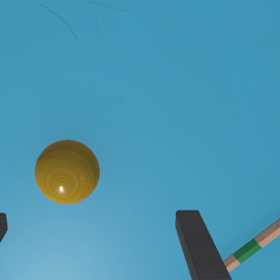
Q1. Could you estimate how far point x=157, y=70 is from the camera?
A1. 8.8 inches

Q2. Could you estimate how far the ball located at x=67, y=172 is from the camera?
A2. 7.9 inches

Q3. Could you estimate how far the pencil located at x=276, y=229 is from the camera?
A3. 9.6 inches

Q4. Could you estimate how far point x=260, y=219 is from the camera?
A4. 9.9 inches

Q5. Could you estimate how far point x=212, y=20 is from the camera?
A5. 8.5 inches

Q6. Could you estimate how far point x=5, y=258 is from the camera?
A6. 10.2 inches

